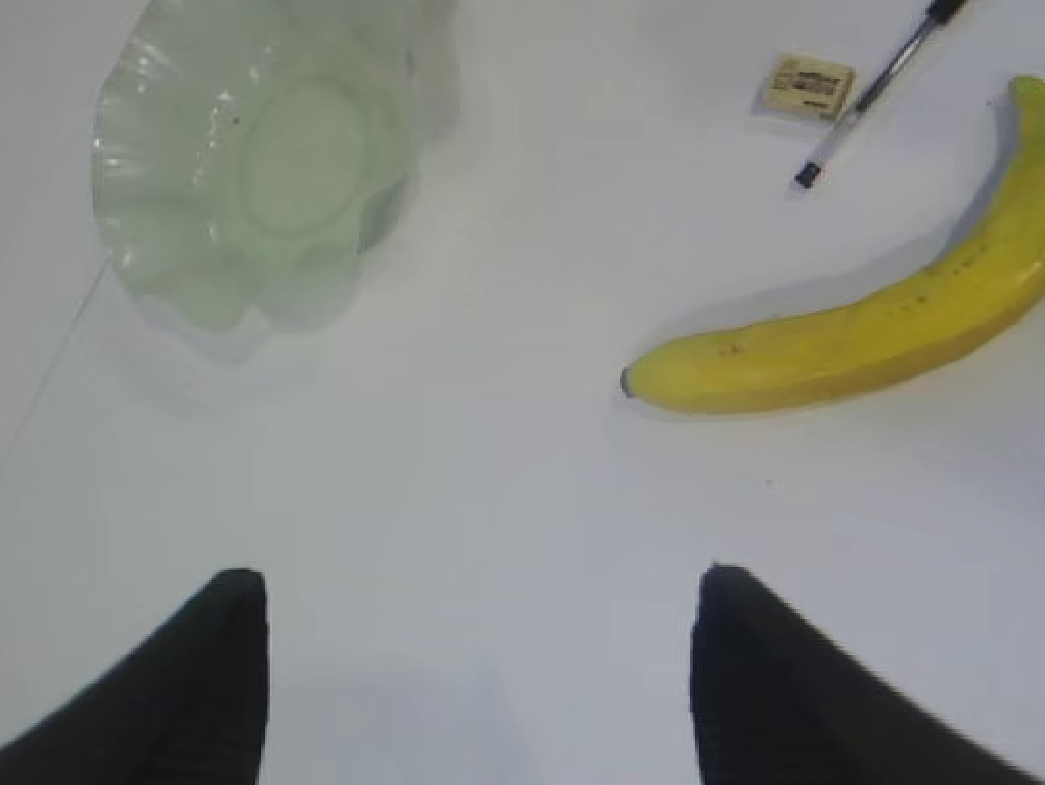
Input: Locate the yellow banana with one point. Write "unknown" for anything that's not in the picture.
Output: [866, 314]
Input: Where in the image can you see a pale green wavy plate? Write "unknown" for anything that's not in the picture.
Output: [159, 97]
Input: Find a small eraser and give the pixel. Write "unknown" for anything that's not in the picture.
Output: [806, 86]
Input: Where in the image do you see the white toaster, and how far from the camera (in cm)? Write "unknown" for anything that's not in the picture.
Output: unknown
